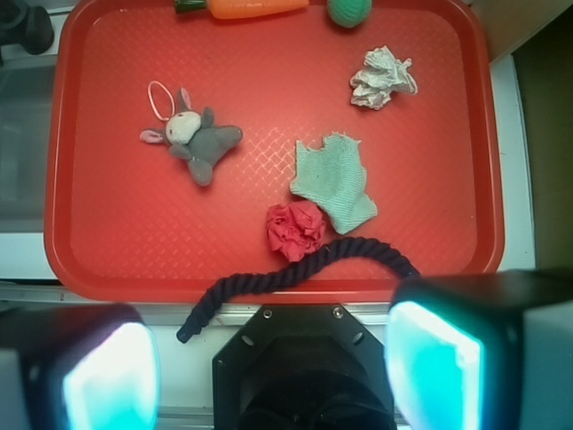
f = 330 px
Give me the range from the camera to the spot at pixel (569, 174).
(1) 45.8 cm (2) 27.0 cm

(2)

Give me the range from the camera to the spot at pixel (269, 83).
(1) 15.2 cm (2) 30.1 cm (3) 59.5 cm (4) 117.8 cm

(2)

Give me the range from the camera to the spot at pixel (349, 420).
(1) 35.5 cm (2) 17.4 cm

(2)

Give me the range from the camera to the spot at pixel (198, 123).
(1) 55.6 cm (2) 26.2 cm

(2)

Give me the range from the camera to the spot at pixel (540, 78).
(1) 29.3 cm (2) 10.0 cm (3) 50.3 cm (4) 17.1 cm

(1)

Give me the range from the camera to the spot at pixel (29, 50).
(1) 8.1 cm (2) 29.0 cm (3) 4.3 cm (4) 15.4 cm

(2)

